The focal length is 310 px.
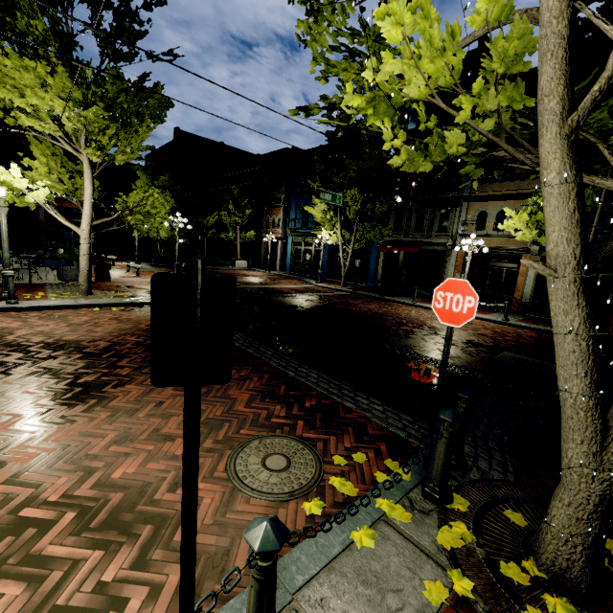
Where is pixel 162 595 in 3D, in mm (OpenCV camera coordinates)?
(-942, 1888, 2004)

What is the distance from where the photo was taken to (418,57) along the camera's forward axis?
204 cm

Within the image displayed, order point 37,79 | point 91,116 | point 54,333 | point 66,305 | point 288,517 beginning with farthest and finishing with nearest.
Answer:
point 66,305, point 91,116, point 37,79, point 54,333, point 288,517

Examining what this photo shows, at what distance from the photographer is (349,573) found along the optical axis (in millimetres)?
2109

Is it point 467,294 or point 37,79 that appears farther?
point 37,79

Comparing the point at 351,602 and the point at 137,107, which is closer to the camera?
the point at 351,602

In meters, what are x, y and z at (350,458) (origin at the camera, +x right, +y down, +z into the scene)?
(0.50, 1.75, 3.53)

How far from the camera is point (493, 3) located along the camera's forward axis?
1731 millimetres

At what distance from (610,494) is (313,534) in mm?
1964

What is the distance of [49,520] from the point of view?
2.45 m

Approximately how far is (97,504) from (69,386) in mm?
2658

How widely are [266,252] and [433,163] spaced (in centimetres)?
3218

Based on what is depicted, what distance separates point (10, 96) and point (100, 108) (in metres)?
2.07

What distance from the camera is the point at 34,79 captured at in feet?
23.7

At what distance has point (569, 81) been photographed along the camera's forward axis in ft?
6.50

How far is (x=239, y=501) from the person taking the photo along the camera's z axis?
2.80 m

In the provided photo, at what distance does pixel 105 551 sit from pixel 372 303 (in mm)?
14571

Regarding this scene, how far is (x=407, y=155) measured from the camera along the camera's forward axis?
247cm

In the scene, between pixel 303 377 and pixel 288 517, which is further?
pixel 303 377

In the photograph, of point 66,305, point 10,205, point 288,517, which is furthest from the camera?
point 10,205

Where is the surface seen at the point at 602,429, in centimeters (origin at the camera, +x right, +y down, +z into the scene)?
(194, 81, 201)

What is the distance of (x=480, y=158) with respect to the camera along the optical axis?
226cm

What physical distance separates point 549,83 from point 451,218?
1894 centimetres
